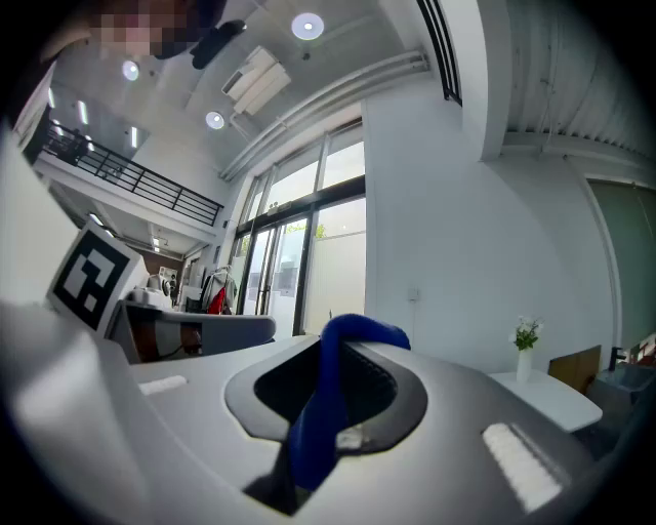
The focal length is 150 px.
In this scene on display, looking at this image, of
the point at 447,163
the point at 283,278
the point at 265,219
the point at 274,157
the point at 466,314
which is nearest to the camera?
the point at 466,314

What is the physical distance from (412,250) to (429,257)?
13.7cm

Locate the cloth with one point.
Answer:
[326,411]

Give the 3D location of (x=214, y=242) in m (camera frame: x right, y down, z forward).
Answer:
(-3.238, -0.520, 3.741)

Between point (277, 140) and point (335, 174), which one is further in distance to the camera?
point (277, 140)

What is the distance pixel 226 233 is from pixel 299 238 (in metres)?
2.425

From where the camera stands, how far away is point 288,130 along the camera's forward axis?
2.829 meters

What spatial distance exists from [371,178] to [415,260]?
0.921m

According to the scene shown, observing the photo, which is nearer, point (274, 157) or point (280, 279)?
point (280, 279)

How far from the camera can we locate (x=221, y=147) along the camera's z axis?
3.514 m

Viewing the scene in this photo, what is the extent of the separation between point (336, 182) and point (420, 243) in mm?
1667

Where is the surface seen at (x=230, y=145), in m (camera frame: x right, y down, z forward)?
(-2.985, -3.437, 3.498)

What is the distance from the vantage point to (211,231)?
3871 mm

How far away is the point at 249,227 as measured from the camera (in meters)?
3.179

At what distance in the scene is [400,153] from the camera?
4.324 feet

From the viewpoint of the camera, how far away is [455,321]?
808 mm

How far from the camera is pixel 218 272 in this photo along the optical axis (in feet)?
8.454

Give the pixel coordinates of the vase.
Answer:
[525, 367]

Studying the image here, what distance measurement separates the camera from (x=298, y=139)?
2866mm
